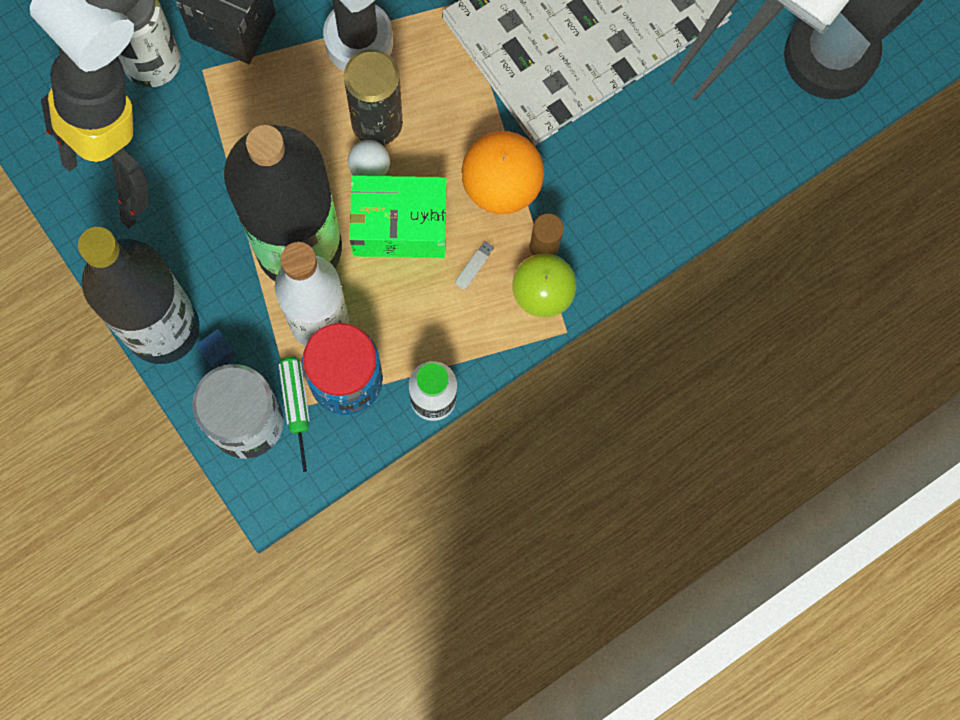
**Question:** Work out how far the bottle @ <137, 297> is from the screwdriver @ <295, 399>. Use metres. Answer in a sentence.
**Answer:** The distance is about 0.23 m.

**Question:** From the camera's viewpoint, is the spot at pixel <75, 409> closer in than the screwdriver @ <295, 399>? True or false?
**Answer:** False.

**Question:** Estimate depth: the box @ <398, 216>. Use metres. Tell me briefly.
**Answer:** Maybe 1.53 m.

**Question:** Please give distance of the box @ <398, 216> from the spot at pixel <75, 409>. Use metres. Tell me briefly.
**Answer:** About 0.84 m apart.

